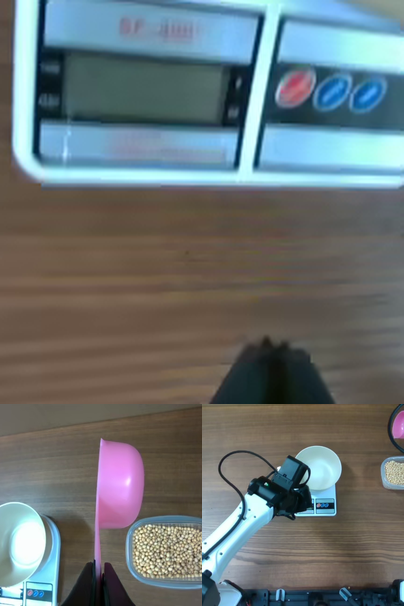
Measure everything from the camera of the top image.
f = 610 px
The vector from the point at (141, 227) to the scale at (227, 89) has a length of 62 millimetres.
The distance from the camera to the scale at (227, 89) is 200 millimetres.
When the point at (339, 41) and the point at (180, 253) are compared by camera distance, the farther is the point at (180, 253).
